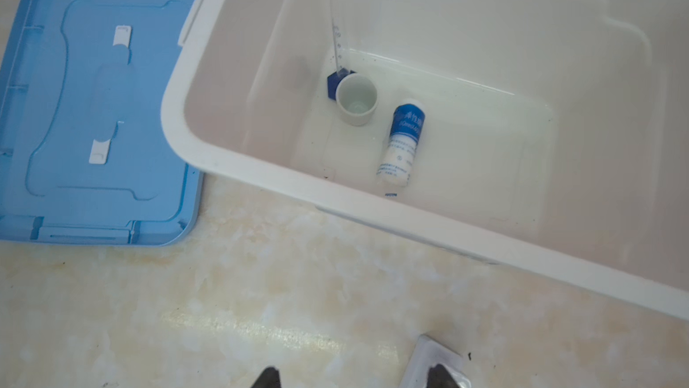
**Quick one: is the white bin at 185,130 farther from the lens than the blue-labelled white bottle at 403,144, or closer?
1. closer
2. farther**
1

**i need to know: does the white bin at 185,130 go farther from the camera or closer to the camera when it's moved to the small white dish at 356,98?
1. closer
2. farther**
2

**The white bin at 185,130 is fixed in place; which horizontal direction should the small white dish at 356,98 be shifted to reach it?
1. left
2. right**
1

